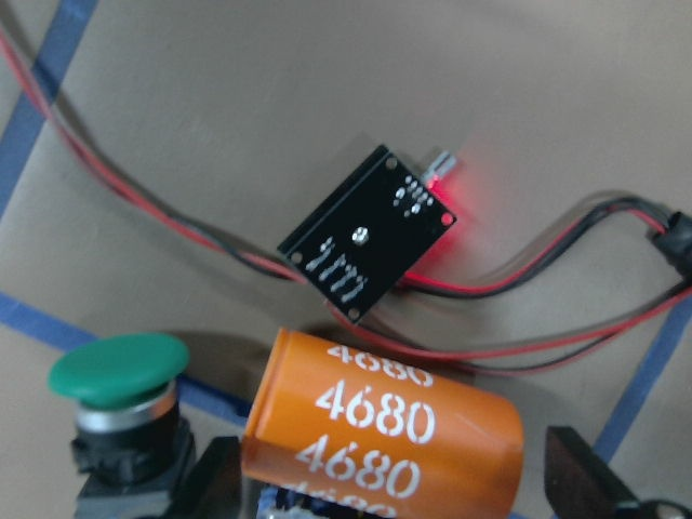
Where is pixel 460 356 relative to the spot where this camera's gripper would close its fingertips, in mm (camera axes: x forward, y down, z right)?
(25, -22, 29)

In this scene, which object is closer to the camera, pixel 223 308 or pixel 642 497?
pixel 223 308

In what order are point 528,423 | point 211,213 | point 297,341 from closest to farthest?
point 297,341 → point 211,213 → point 528,423

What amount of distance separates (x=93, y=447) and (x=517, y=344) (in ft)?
0.48

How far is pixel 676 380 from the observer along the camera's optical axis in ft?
0.65

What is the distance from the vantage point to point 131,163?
0.552 ft

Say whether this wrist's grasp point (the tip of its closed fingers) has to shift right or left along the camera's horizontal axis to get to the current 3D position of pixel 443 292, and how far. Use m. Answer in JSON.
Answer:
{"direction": "right", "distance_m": 0.022}

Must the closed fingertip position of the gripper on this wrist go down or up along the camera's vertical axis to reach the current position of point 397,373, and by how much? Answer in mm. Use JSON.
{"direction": "up", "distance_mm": 24}

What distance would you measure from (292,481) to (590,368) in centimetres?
12.3

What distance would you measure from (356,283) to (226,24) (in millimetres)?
96

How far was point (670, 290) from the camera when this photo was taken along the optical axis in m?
0.19

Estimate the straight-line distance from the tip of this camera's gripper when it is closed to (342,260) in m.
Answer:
0.06

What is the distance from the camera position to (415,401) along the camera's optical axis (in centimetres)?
14.5

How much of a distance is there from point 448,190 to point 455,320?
0.157ft

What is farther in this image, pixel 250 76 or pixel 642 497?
pixel 642 497

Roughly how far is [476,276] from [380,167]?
0.183ft

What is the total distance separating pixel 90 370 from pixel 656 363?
204 mm

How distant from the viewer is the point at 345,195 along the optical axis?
0.531ft

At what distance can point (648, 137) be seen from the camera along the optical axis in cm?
18.4

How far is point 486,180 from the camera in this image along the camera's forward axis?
180 mm

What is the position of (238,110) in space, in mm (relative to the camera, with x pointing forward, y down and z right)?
(169, -50, -38)

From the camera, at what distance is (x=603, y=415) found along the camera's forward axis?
19.7 centimetres

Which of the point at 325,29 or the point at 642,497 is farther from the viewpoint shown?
the point at 642,497

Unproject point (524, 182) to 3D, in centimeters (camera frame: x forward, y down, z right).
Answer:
(18.2, -2.8, 6.3)

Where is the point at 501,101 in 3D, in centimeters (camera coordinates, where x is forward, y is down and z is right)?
(17.7, -5.6, 5.3)

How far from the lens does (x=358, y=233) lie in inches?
6.39

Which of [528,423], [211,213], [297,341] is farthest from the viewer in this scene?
[528,423]
